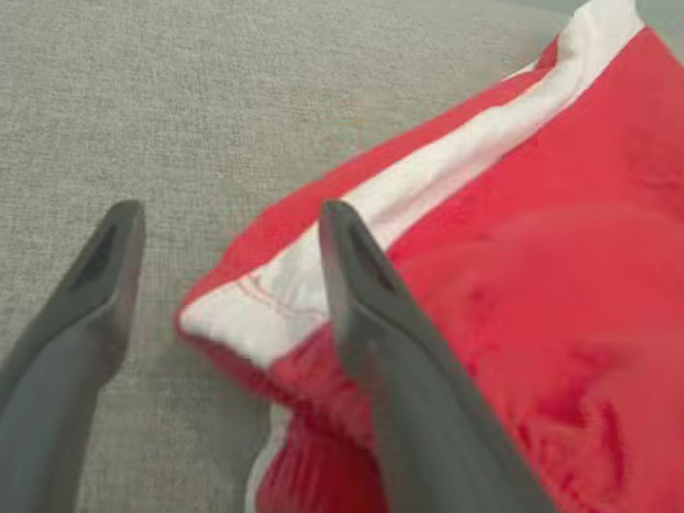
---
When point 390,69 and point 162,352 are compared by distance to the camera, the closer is point 162,352.
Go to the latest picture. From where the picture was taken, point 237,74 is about 8.0 inches away.
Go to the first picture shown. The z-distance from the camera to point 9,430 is 2.3 inches.
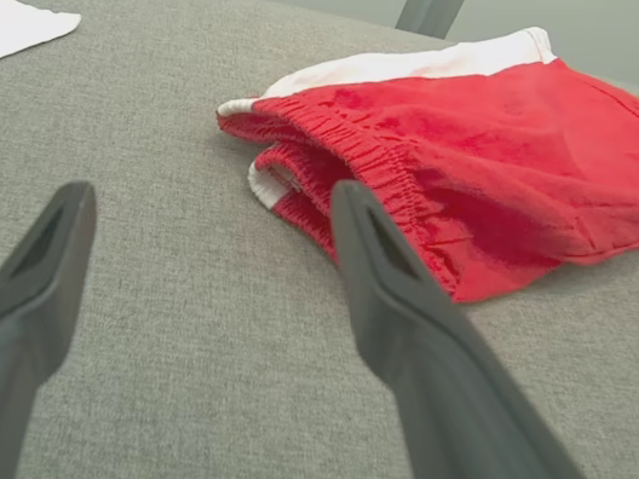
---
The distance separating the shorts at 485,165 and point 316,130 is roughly 2.4 inches.
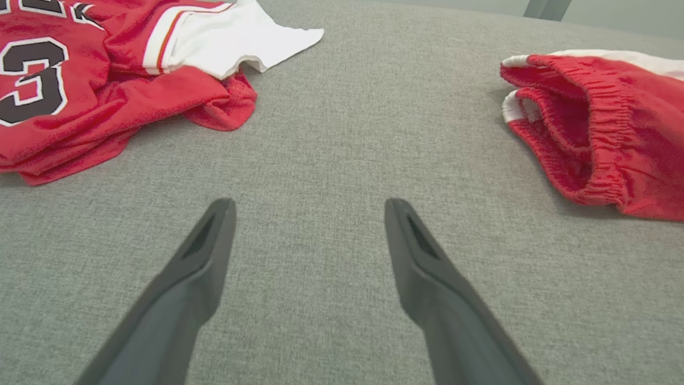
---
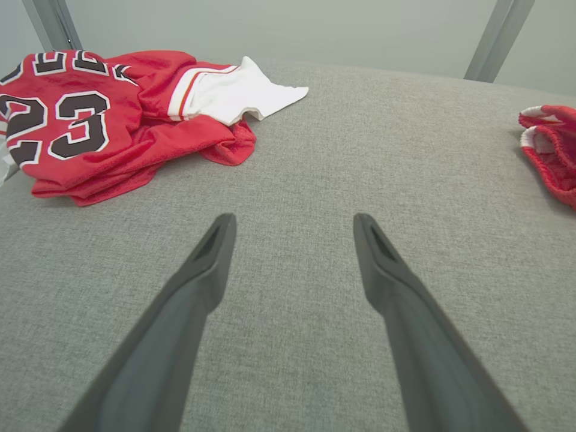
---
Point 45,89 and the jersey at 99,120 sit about 2.6 inches from each other.
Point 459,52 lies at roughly 25.3 inches from the camera.
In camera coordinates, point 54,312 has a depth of 6.6 inches.
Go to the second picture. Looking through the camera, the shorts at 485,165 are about 9.0 inches away.
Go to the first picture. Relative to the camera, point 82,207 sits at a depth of 5.7 inches.
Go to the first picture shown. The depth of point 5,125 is 5.9 inches.
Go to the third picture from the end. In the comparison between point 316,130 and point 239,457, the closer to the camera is point 239,457.
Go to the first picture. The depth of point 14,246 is 5.1 inches.
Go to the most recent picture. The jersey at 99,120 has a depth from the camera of 9.1 inches.
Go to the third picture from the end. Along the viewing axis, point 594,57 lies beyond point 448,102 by 24.2 inches.
